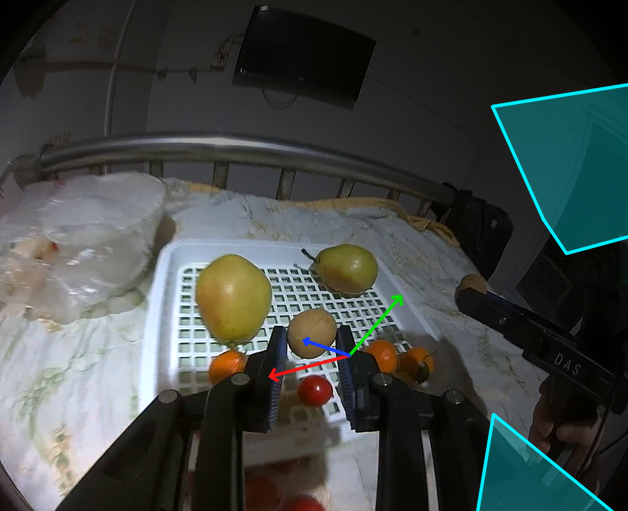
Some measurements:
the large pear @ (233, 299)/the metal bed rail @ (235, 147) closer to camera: The large pear.
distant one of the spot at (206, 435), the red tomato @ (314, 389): The red tomato @ (314, 389).
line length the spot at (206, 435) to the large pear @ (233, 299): 14 centimeters.
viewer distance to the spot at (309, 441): 14 centimeters.
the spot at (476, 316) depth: 14 centimeters.
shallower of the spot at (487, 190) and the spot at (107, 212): The spot at (107, 212).
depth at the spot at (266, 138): 42 centimeters.
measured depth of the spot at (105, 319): 18 centimeters.
